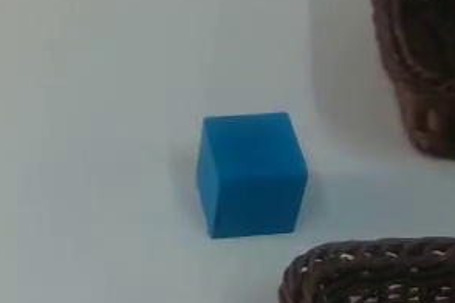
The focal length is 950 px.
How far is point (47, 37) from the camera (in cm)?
64.5
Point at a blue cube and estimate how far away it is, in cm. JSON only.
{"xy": [249, 172], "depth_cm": 50.3}
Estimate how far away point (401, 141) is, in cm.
59.4
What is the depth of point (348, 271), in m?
0.452
